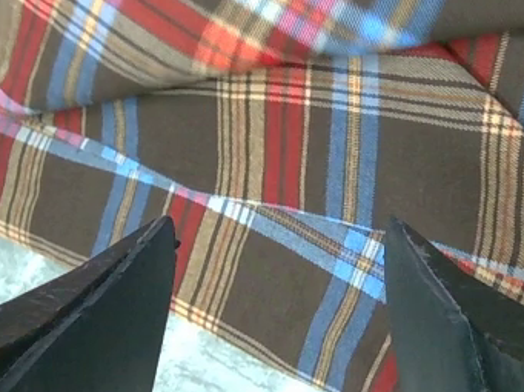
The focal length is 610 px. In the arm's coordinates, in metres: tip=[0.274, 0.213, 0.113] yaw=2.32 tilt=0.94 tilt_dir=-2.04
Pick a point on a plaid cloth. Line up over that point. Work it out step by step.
Plaid cloth: pixel (92, 16)
Spot straight below the gripper: (385, 205)
Offset right in the image ≈ -0.125 m
Offset up in the image ≈ 0.079 m
Image right, in the arm's axes = (cos(yaw), sin(yaw)) = (cos(2.32), sin(2.32)) = (-0.681, 0.732)
Image up, in the arm's axes = (-sin(yaw), cos(yaw)) = (-0.732, -0.681)
Move = offset right * image right + offset up * image up = -0.125 * (-0.681, 0.732) + 0.079 * (-0.732, -0.681) = (0.027, -0.145) m
Target = tip + move = (0.274, 0.213) + (0.027, -0.145) = (0.301, 0.068) m
Distance to move = sqrt(0.027^2 + (-0.145)^2) = 0.147 m
Lined up already (within 0.02 m)? 0.147 >= 0.02, so no
